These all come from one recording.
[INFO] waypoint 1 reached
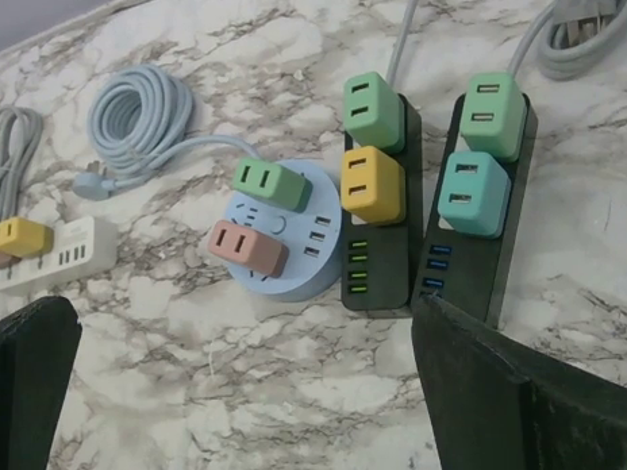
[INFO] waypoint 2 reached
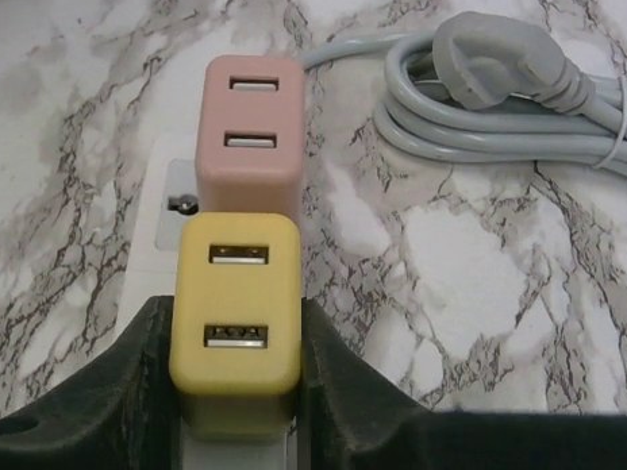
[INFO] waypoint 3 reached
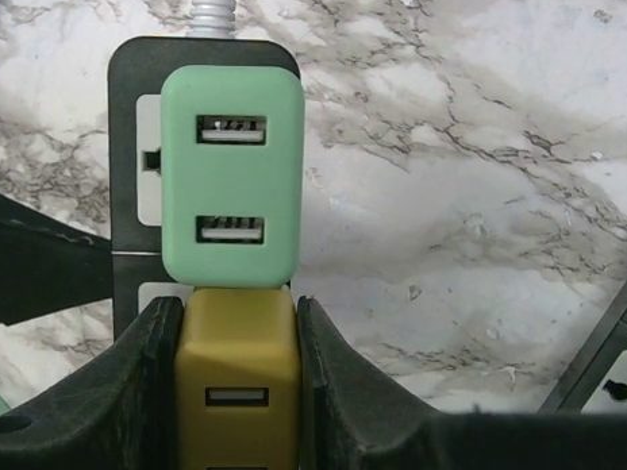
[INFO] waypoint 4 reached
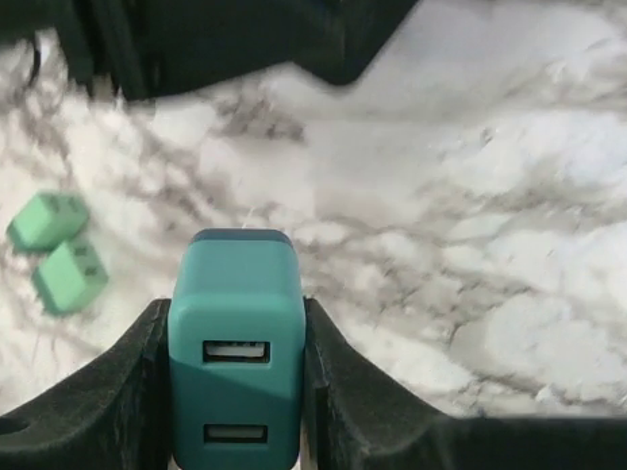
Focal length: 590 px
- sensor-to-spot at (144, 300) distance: 41 centimeters.
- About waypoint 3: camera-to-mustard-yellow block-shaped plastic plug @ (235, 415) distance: 11 centimeters.
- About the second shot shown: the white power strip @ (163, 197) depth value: 22 centimeters.
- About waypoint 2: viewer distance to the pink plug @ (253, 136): 14 centimeters.
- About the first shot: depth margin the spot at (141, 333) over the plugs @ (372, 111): 14 centimeters.
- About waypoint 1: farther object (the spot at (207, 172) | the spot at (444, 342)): The spot at (207, 172).
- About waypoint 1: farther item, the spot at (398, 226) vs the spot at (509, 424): The spot at (398, 226).
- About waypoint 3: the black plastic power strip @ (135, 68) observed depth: 14 centimeters.
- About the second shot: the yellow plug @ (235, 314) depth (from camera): 11 centimeters.
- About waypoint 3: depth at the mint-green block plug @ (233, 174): 11 centimeters.
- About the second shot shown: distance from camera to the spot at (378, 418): 7 centimeters.
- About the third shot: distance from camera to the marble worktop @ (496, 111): 29 centimeters.
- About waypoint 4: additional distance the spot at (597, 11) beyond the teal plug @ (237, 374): 19 centimeters.
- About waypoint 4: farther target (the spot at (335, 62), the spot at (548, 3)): The spot at (548, 3).
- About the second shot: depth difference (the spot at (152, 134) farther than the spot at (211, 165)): 10 centimeters.
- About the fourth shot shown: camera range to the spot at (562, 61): 30 centimeters.
